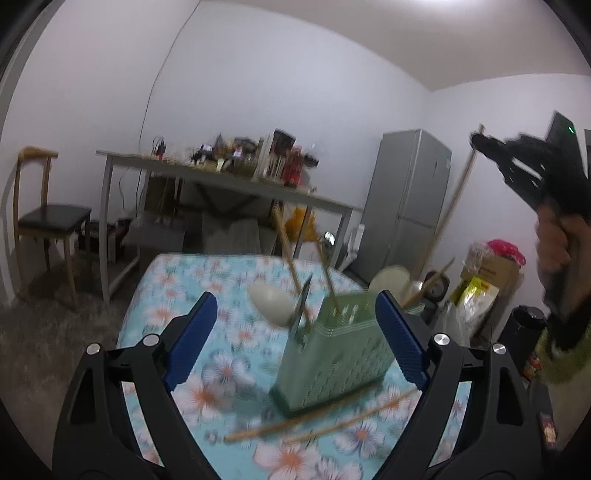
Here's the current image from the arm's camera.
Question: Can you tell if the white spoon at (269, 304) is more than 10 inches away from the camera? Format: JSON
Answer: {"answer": false}

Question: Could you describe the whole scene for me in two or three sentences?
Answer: This is a room with plain white walls, where a table with a floral cloth holds a green basket of utensils, with a couple of wooden sticks lying beside it. Behind it are a long table cluttered with bottles and other items, a chair and a tall grey fridge. On the right, someone's hand holds a black device, with bags and a cardboard box in the background.

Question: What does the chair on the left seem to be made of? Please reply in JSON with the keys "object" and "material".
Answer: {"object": "chair", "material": "wood, with a dark padded seat"}

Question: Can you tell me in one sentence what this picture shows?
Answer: A gripper with blue pads reaches toward a green basket of utensils on a flowered tablecloth, while a hand on the right holds a black gripper-like device.

